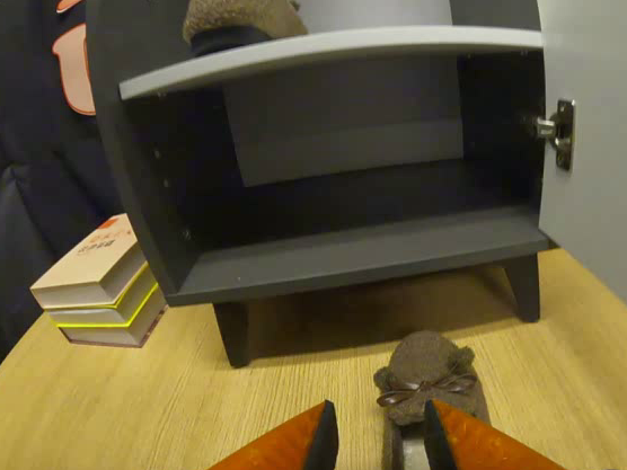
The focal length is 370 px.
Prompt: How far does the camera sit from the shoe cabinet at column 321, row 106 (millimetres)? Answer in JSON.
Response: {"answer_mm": 482}

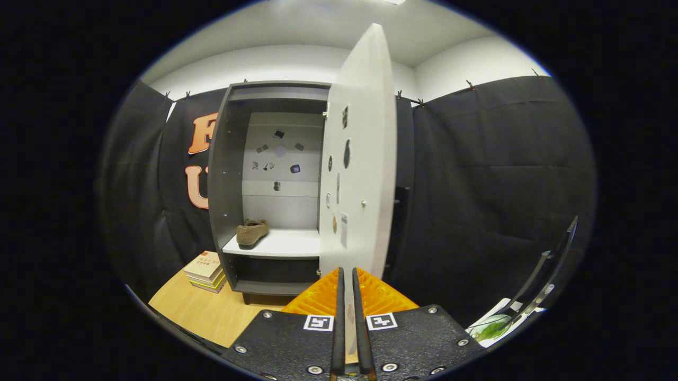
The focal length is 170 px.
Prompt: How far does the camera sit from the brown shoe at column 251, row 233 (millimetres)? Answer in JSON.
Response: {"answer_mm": 465}

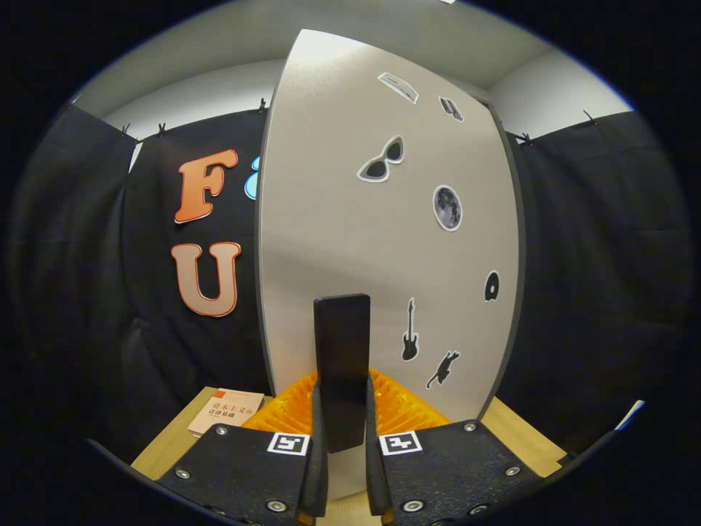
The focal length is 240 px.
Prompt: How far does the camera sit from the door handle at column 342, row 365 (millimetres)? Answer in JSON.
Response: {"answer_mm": 130}

